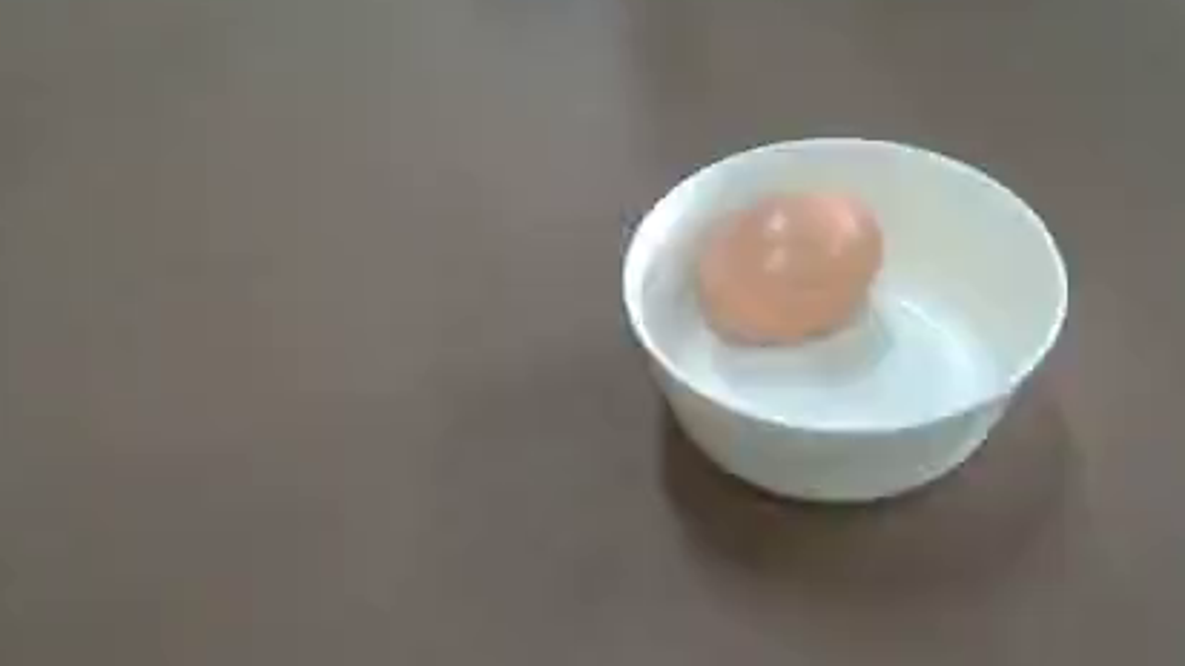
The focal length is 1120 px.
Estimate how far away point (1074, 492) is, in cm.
31.5
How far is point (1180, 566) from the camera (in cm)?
29.8
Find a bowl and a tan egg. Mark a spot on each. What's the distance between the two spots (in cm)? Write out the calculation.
Bowl: at (928, 348), depth ≈ 34.3 cm
Tan egg: at (787, 268), depth ≈ 33.4 cm
Offset across the image ≈ 5.0 cm
Depth offset = 34.3 - 33.4 = 0.9 cm
Total distance = sqrt(offset across the image^2 + depth offset^2) = sqrt(5.0^2 + 0.9^2) = 5.1 cm
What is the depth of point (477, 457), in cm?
33.9
